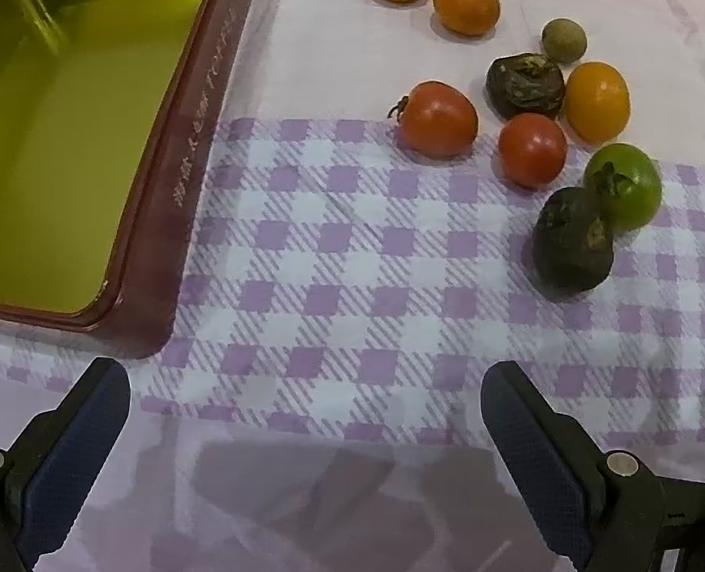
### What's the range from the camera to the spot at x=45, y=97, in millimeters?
Its depth is about 220 millimeters.

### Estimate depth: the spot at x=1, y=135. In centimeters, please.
It's 21.1 centimeters away.

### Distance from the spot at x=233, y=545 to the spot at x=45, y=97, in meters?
Best guess: 0.257 meters.

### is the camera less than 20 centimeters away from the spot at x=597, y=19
No.

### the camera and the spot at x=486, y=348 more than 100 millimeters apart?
Yes.

